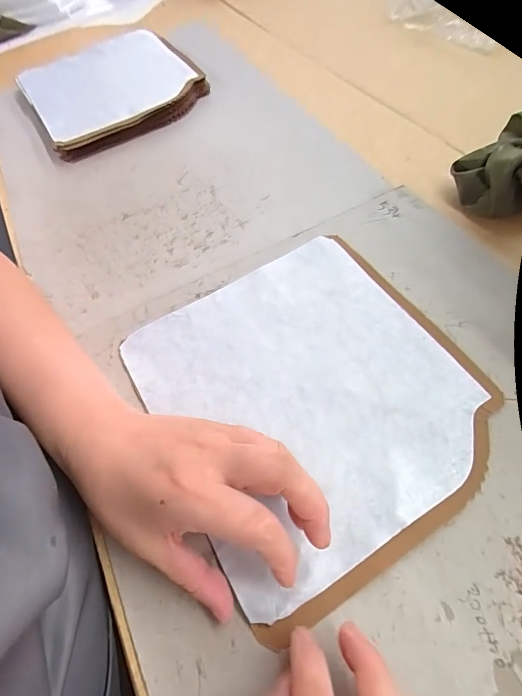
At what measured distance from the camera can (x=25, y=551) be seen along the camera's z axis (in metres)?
0.154

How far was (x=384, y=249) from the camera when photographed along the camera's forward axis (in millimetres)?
356

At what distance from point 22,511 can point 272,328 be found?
20.3cm

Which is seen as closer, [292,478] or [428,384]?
[292,478]

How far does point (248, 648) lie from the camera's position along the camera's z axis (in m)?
0.206

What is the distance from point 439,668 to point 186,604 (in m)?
0.136

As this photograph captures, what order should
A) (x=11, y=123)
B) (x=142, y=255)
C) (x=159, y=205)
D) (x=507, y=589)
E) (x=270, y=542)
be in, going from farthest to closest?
1. (x=11, y=123)
2. (x=159, y=205)
3. (x=142, y=255)
4. (x=507, y=589)
5. (x=270, y=542)

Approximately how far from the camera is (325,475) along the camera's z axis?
9.92 inches

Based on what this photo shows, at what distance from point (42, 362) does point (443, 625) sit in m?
0.269

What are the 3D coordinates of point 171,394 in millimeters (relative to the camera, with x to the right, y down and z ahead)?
(-68, 36, 291)

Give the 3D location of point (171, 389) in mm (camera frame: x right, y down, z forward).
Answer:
(-69, 32, 293)

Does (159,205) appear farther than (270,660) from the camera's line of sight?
Yes

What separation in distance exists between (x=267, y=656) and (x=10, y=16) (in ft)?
3.144

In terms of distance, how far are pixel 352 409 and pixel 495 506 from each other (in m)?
0.101

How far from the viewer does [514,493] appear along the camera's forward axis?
236 millimetres

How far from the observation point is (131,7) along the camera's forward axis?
2.624 feet

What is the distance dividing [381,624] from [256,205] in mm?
359

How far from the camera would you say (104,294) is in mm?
348

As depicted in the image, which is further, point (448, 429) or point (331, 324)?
point (331, 324)

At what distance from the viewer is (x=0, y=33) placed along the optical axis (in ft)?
2.059

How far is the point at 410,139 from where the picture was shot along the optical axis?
43.1 cm

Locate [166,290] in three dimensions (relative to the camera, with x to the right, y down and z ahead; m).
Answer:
(-0.084, -0.051, 0.342)

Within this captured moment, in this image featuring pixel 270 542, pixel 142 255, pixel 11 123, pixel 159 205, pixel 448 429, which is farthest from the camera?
pixel 11 123
